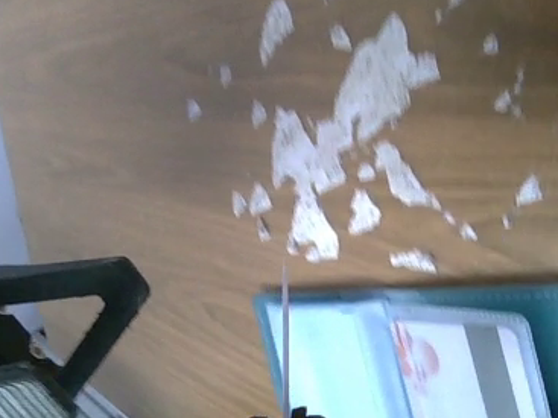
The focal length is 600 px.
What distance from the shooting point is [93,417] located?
0.534 meters

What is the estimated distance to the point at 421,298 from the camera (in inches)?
7.78

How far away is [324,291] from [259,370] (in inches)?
3.02

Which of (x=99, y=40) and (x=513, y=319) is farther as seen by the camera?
(x=99, y=40)

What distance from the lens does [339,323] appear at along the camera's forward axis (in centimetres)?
22.6

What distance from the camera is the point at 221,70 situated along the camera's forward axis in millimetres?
269

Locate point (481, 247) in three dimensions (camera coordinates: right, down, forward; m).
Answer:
(0.062, 0.012, 0.182)

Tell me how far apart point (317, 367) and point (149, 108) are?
0.169m

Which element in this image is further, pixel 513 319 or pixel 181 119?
pixel 181 119

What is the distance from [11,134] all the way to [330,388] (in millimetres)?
425

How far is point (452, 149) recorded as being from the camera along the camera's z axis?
184 millimetres

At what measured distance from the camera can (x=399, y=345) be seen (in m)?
0.204

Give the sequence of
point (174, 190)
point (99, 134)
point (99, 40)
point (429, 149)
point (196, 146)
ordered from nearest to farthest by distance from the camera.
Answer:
point (429, 149) < point (196, 146) < point (174, 190) < point (99, 40) < point (99, 134)

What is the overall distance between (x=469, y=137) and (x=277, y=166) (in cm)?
9.4

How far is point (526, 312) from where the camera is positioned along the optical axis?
16.9 centimetres

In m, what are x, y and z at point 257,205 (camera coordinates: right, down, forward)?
(-0.009, -0.001, 0.269)

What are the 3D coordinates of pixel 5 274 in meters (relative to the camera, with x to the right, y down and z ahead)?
(-0.087, 0.021, 0.188)

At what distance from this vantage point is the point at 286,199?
0.252 metres

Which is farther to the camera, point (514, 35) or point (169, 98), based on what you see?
point (169, 98)

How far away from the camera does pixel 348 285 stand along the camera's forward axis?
0.232 metres

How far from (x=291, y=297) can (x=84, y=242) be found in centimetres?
24.8

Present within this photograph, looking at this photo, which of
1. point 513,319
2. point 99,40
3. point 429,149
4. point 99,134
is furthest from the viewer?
point 99,134

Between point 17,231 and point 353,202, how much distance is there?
0.502 metres
